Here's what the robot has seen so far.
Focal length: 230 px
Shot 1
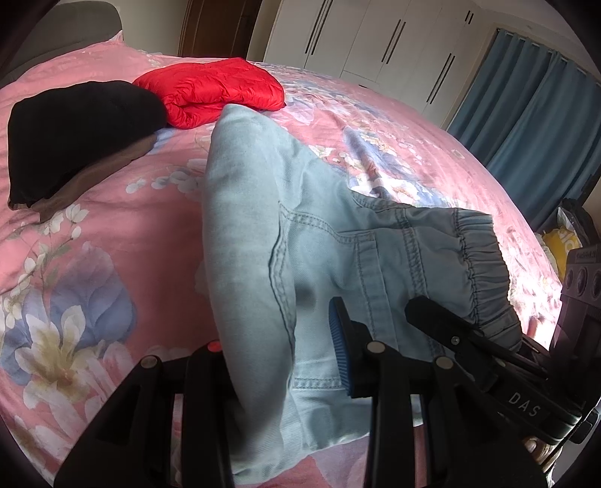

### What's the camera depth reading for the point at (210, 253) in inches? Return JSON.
{"answer_in": 3.4}

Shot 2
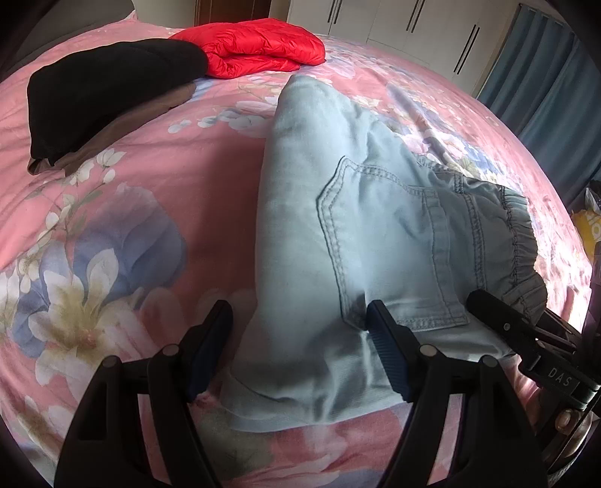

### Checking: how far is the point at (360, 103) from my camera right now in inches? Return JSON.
{"answer_in": 10.8}

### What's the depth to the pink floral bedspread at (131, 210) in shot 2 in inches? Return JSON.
{"answer_in": 5.1}

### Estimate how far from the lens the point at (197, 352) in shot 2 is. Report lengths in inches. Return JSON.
{"answer_in": 2.8}

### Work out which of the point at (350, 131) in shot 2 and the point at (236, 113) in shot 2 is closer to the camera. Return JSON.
{"answer": "point at (350, 131) in shot 2"}

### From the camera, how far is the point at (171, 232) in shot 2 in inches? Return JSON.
{"answer_in": 5.0}

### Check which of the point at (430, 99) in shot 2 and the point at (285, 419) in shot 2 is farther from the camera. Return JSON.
{"answer": "point at (430, 99) in shot 2"}

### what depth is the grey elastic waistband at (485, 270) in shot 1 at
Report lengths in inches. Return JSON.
{"answer_in": 4.4}

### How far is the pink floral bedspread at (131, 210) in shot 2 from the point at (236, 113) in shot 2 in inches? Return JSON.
{"answer_in": 5.7}

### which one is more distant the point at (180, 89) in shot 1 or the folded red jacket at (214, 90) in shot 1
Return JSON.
{"answer": "folded red jacket at (214, 90) in shot 1"}

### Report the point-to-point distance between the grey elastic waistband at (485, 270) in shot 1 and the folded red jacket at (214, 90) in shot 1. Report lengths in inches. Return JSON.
{"answer_in": 15.1}

